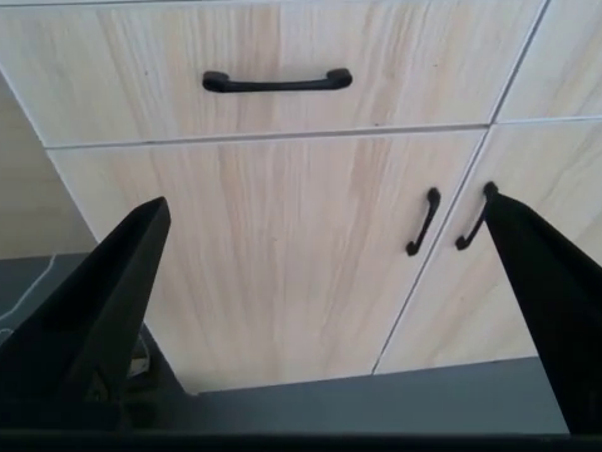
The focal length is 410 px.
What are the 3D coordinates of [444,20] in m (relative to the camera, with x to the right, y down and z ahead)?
(0.116, -0.166, 0.331)

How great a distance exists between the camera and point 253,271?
644 millimetres

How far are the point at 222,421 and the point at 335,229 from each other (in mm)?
686

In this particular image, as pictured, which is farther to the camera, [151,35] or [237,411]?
[237,411]

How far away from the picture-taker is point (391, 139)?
44.0 centimetres

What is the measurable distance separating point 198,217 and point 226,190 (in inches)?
2.49

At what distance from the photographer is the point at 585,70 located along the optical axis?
1.357 ft

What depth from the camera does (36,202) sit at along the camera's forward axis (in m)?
1.188

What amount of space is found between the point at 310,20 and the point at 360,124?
4.97 inches

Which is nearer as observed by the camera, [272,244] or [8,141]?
[272,244]

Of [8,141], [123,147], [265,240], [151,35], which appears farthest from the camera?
[8,141]

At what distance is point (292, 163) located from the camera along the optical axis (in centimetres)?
44.6

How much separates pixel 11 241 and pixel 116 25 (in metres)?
1.254

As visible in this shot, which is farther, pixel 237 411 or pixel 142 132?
pixel 237 411

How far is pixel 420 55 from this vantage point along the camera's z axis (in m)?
0.357

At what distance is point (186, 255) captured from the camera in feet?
1.887

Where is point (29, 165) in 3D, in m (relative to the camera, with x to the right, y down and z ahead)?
(-0.716, -0.160, 1.073)

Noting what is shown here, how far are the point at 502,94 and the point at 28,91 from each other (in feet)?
1.415

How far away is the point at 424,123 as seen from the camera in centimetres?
42.8

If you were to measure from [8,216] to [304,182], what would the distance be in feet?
3.781

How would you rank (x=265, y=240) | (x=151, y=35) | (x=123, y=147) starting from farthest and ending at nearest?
(x=265, y=240) → (x=123, y=147) → (x=151, y=35)

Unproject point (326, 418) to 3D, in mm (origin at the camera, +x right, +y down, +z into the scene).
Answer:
(63, 477, 1012)

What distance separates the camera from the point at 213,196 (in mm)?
471
